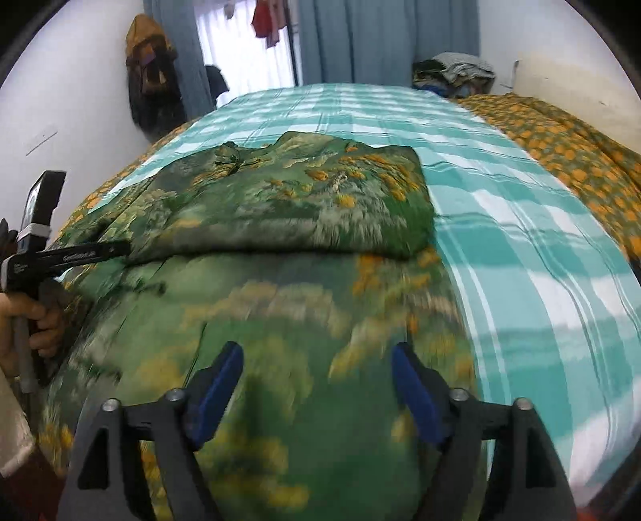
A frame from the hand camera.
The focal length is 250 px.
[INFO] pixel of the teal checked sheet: (x=520, y=209)
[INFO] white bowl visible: no
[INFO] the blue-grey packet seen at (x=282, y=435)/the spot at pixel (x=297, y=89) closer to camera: not in view
